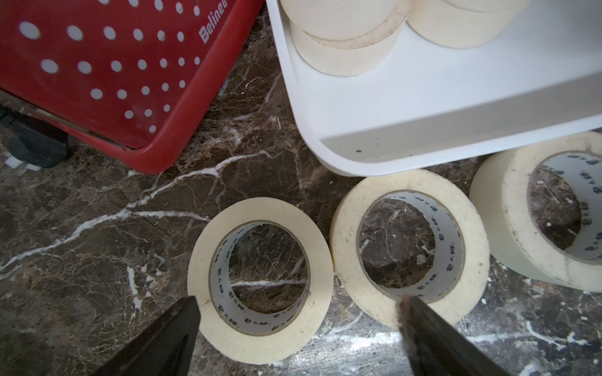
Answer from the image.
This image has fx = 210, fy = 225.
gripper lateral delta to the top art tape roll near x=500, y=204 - 157 millimeters right.
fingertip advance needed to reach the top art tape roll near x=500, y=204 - 78 millimeters.
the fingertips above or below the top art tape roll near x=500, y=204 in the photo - Below.
